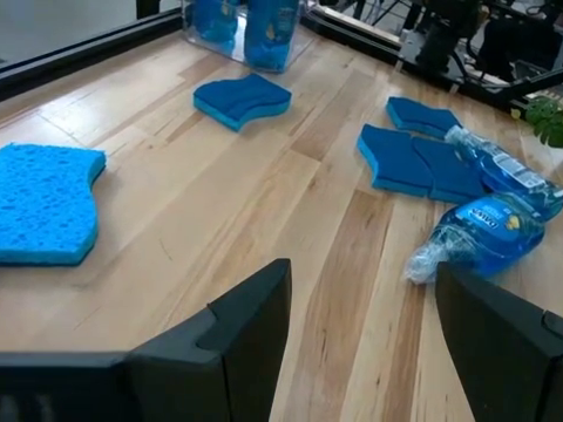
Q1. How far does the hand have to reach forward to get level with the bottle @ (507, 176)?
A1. 33.1 centimeters

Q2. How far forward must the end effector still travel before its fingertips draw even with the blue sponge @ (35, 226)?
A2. 12.3 centimeters

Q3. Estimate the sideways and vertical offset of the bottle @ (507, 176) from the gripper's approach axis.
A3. 18.6 centimeters right, then 5.3 centimeters down

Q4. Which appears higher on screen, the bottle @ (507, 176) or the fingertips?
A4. the bottle @ (507, 176)

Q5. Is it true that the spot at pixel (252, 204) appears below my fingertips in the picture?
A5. no

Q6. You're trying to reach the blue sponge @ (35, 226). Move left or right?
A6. left

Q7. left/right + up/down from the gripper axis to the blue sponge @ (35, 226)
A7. 20.1 centimeters left, then 3.3 centimeters down

